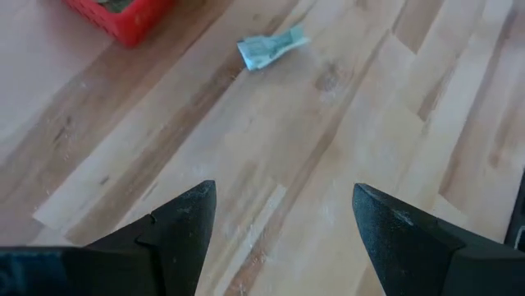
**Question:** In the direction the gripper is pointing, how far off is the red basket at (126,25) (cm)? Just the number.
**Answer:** 9.8

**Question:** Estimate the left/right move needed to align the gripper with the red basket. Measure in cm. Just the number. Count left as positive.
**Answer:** 10.3

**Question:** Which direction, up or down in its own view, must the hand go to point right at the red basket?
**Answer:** up

